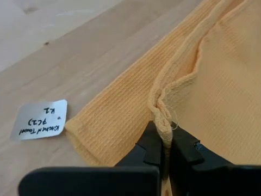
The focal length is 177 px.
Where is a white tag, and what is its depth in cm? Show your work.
Location: (40, 120)
Endpoints: (15, 121), (66, 118)
Apparent size = √((66 − 15)² + (121 − 118)²) = 51 px
True size ≈ 4.5 cm
Depth = focal length × true size / apparent size = 177 × 4.5 / 51 = 15.6 cm
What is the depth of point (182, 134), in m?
0.08
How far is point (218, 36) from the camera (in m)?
0.20
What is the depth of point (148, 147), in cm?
7.1
